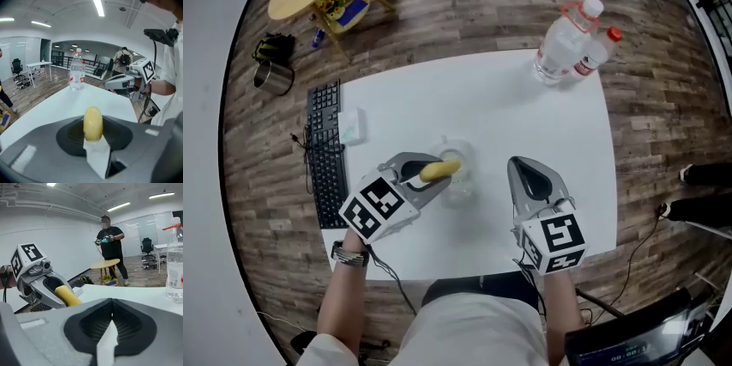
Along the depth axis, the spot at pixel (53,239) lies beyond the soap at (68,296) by 2.40 meters.
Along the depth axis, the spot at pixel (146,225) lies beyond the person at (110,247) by 1.55 meters.
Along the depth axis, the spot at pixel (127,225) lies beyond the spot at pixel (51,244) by 1.07 meters.
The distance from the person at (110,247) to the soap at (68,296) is 1.40 meters.
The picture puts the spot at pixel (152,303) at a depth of 0.23 meters.
